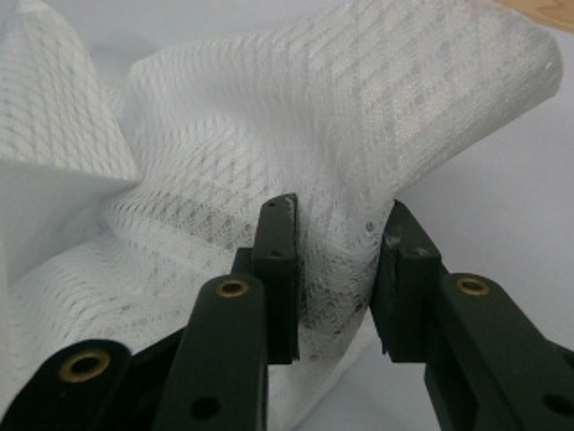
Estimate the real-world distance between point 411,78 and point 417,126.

1.3 centimetres

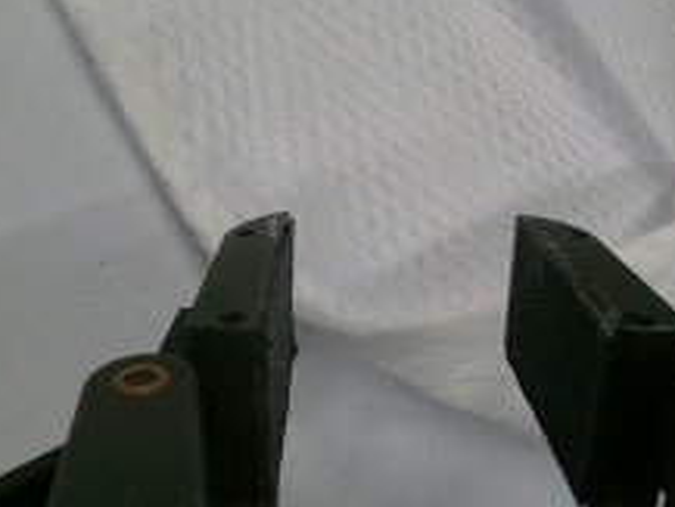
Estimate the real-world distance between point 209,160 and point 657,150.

13.9 centimetres

